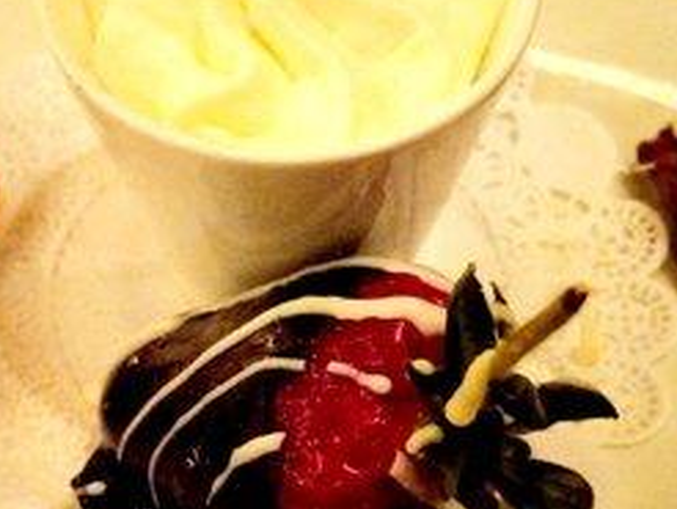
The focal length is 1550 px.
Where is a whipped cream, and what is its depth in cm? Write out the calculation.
Pixel: (290, 6)
Endpoints: (92, 12), (504, 6)
Size in the image = sqrt((504 - 92)^2 + (12 - 6)^2) = 412 px
True size ≈ 5.3 cm
Distance from the camera = focal length * true size / size in the image = 1550 * 5.3 / 412 = 19.9 cm
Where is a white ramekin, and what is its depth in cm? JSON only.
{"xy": [251, 185], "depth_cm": 18.4}
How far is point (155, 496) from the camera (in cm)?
19.6
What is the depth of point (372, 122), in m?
0.191
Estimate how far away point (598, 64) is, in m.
0.247
